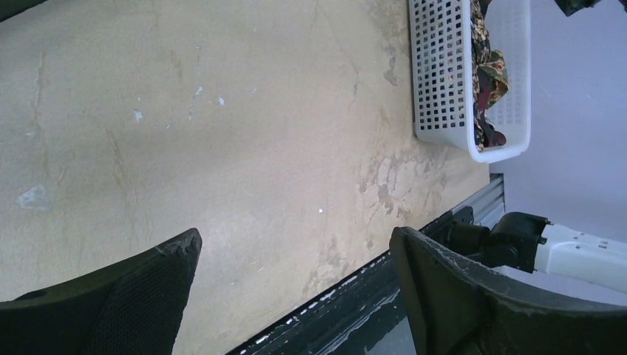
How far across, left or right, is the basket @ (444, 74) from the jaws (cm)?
Right: 18.0 centimeters.
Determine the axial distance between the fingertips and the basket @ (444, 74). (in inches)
~12.5 inches.
